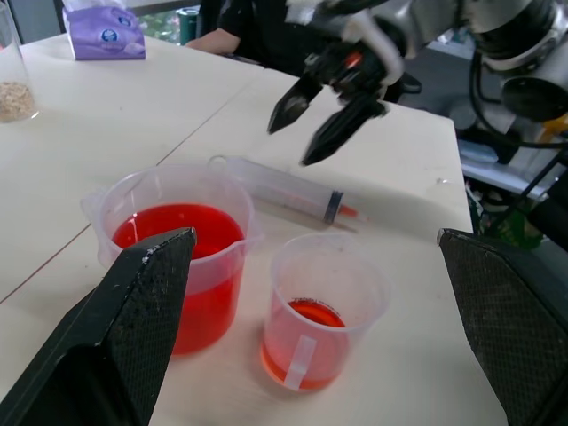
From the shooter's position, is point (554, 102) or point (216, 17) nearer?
point (554, 102)

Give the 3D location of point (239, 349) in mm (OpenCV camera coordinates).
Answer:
(-33, 96, 248)

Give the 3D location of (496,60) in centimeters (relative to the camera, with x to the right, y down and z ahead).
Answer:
(19.1, -14.0, 31.2)

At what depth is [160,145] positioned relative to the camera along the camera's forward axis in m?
0.42

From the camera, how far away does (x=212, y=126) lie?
0.48m

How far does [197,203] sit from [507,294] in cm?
21.3

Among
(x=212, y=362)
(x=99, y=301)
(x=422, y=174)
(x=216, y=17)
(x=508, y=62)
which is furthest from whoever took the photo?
(x=216, y=17)

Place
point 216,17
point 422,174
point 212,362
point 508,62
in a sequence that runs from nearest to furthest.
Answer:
point 212,362, point 508,62, point 422,174, point 216,17

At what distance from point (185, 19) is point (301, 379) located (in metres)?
1.41

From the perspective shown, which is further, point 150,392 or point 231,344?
point 231,344

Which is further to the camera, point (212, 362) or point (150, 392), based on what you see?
point (212, 362)

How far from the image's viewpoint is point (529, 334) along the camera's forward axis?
64 mm

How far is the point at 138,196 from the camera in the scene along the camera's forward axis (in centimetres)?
23.5

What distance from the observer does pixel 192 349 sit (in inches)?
9.20

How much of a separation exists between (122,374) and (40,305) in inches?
9.45

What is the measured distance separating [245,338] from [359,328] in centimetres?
9.7

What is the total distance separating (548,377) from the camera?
0.201 feet

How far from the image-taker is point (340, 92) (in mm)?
288

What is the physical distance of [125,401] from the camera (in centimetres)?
6.1

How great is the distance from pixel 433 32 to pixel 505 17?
0.06 metres

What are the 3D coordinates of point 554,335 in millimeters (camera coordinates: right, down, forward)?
(47, 21, 61)

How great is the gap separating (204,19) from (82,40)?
0.70 metres

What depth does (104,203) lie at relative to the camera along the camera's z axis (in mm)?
206
